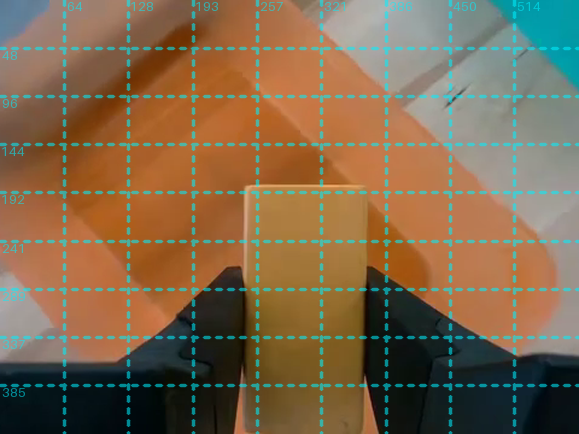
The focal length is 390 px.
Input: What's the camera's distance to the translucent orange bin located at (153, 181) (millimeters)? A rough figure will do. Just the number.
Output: 187
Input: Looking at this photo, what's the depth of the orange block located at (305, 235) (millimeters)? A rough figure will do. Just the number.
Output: 92
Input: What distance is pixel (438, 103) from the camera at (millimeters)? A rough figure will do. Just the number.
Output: 199
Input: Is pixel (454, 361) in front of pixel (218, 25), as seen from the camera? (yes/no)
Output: yes
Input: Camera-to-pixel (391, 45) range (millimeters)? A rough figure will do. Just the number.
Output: 202
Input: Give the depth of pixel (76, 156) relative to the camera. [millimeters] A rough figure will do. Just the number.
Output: 186
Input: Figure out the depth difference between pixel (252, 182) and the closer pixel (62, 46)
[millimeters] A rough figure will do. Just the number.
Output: 41
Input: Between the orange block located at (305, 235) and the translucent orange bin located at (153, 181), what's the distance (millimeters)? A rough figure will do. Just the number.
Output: 120
